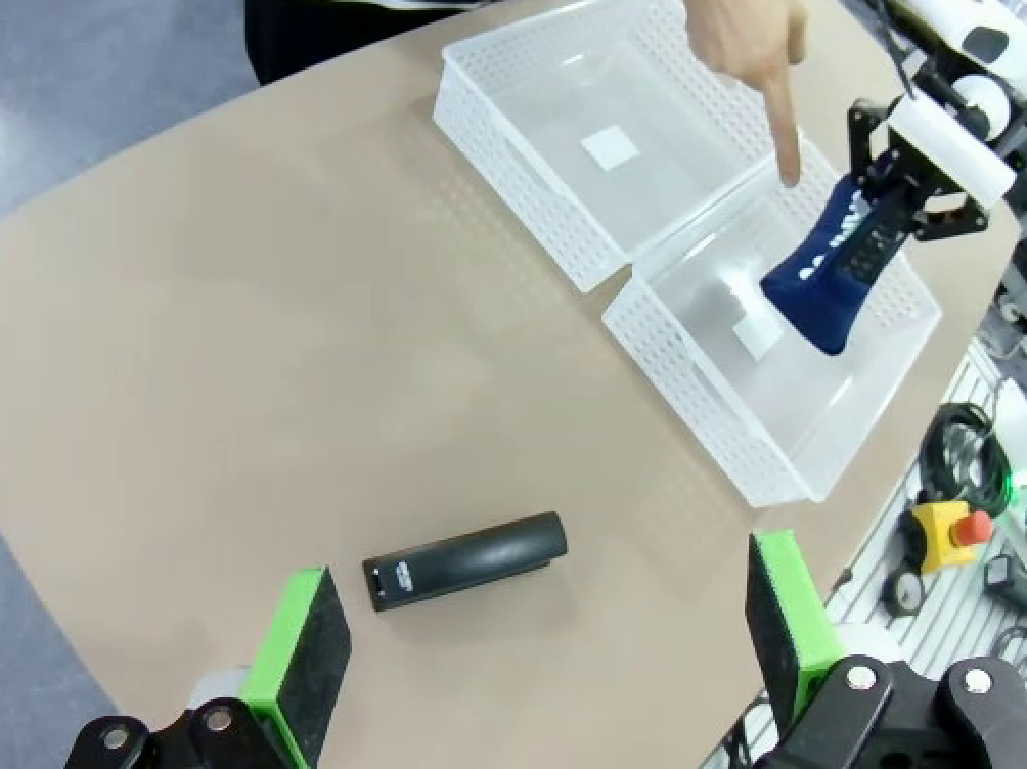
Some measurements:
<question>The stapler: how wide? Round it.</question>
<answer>Around 3 centimeters.</answer>
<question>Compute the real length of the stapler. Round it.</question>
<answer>Around 12 centimeters.</answer>
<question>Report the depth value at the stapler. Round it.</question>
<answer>Around 42 centimeters.</answer>
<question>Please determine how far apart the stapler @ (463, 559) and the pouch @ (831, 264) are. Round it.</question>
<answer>Around 30 centimeters.</answer>
